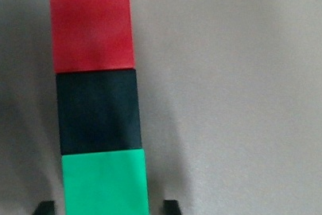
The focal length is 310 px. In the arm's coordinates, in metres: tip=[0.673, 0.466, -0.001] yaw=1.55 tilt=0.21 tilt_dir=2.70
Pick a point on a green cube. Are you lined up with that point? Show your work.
Green cube: at (105, 194)
Going straight down, the gripper lands at: (108, 214)
Gap right in the image ≈ -0.002 m
Gap up in the image ≈ 0.019 m
Image right, in the arm's axes = (cos(yaw), sin(yaw)) = (cos(1.55), sin(1.55)) = (0.021, 1.000)
Image up, in the arm's axes = (-sin(yaw), cos(yaw)) = (-1.000, 0.021)
Move = gap right × image right + gap up × image up = -0.002 × (0.021, 1.000) + 0.019 × (-1.000, 0.021) = (-0.019, -0.002) m
New position = tip + move = (0.673, 0.466) + (-0.019, -0.002) = (0.654, 0.464) m
Distance to move = √((-0.019)² + (-0.002)²) = 0.019 m
Lined up (within 0.02 m)? 0.019 < 0.02, so yes
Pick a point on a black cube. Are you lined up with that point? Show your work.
Black cube: at (98, 111)
Going straight down, the gripper lands at: (108, 214)
Gap right in the image ≈ -0.004 m
Gap up in the image ≈ 0.053 m
Image right, in the arm's axes = (cos(yaw), sin(yaw)) = (cos(1.55), sin(1.55)) = (0.021, 1.000)
Image up, in the arm's axes = (-sin(yaw), cos(yaw)) = (-1.000, 0.021)
Move = gap right × image right + gap up × image up = -0.004 × (0.021, 1.000) + 0.053 × (-1.000, 0.021) = (-0.053, -0.003) m
New position = tip + move = (0.673, 0.466) + (-0.053, -0.003) = (0.620, 0.463) m
Distance to move = √((-0.053)² + (-0.003)²) = 0.053 m
Lined up (within 0.02 m)? 0.053 ≥ 0.02, so no
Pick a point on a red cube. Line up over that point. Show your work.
Red cube: at (91, 28)
Going straight down, the gripper lands at: (108, 214)
Gap right in the image ≈ -0.007 m
Gap up in the image ≈ 0.087 m
Image right, in the arm's axes = (cos(yaw), sin(yaw)) = (cos(1.55), sin(1.55)) = (0.021, 1.000)
Image up, in the arm's axes = (-sin(yaw), cos(yaw)) = (-1.000, 0.021)
Move = gap right × image right + gap up × image up = -0.007 × (0.021, 1.000) + 0.087 × (-1.000, 0.021) = (-0.087, -0.005) m
New position = tip + move = (0.673, 0.466) + (-0.087, -0.005) = (0.586, 0.461) m
Distance to move = √((-0.087)² + (-0.005)²) = 0.087 m
Lined up before moving (within 0.02 m)? 0.087 ≥ 0.02, so no
